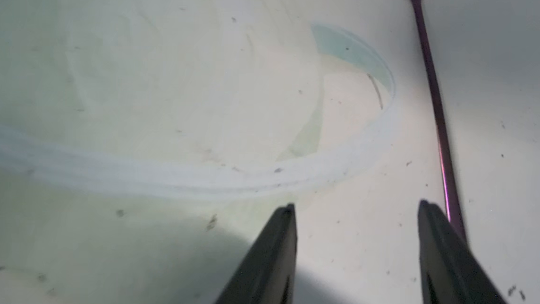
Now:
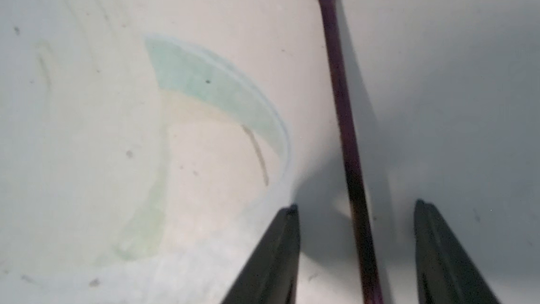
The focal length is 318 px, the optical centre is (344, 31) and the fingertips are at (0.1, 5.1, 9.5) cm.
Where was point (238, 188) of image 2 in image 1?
[364, 111]
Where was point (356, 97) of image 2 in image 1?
[434, 55]
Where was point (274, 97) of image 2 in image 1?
[385, 57]
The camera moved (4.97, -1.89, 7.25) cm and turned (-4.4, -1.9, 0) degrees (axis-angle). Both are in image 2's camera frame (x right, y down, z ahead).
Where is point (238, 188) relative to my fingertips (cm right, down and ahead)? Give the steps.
Match in image 1: (364, 111)
Lens distortion: small
Without the rotation = (364, 111) rotated by (4.4, 1.9, 0) degrees = (374, 86)
Parallax in x = 374 - 238 = 136 px
Pixels from centre = 374 - 344 = 30 px
Depth = (focal length * move right - pixels from centre * move ahead) / parallax = (318 * 4.97 - 30 * 7.25) / 136 = (1580.46 - 217.5) / 136 = 1362.96 / 136 = 10.0 cm
Right of the camera ≈ -3.3 cm
Down from the camera ≈ 4.6 cm
From the fingertips = (right, down, depth) - fingertips = (-3.3, 4.6, 10.0) - (0.1, 5.1, 9.5) = (-3.4, -0.5, 0.5) cm
Is that point where the fingertips would close? maybe
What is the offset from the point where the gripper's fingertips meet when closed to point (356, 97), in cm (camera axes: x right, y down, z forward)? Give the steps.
Match in image 1: (434, 55)
Lens distortion: small
Without the rotation = (434, 55) rotated by (4.4, 1.9, 0) degrees = (445, 31)
Parallax in x = 445 - 356 = 89 px
Pixels from centre = 445 - 344 = 101 px
Depth = (focal length * move right - pixels from centre * move ahead) / parallax = (318 * 4.97 - 101 * 7.25) / 89 = (1580.46 - 732.25) / 89 = 848.21 / 89 = 9.5 cm
Right of the camera ≈ 0.4 cm
Down from the camera ≈ 1.8 cm
From the fingertips = (right, down, depth) - fingertips = (0.4, 1.8, 9.5) - (0.1, 5.1, 9.5) = (0.3, -3.3, 0.0) cm
Is that point where the fingertips would close? no
